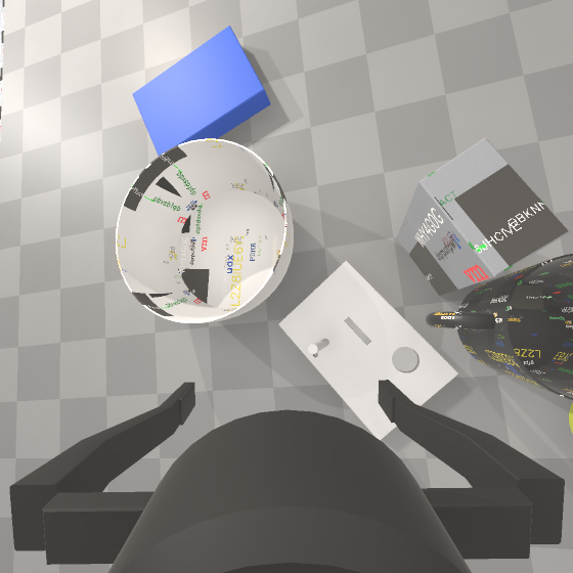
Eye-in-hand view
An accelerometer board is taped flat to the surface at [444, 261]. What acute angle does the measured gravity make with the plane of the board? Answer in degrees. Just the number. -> 0
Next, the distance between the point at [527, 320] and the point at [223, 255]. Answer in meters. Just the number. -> 0.251
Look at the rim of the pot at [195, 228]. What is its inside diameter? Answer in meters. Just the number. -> 0.139
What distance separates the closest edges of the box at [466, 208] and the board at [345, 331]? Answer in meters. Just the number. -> 0.033
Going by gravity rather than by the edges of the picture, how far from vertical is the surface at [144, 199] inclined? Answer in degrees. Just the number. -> 4
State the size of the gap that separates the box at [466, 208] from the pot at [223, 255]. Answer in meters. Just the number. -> 0.079
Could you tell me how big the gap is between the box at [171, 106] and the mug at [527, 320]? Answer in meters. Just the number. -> 0.241
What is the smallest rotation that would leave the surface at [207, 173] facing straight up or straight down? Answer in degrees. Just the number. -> 77
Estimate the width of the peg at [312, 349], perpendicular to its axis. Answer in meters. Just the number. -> 0.006
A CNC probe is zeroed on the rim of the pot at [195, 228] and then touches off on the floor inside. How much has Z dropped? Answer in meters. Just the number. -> 0.064
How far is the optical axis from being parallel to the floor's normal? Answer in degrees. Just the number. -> 15
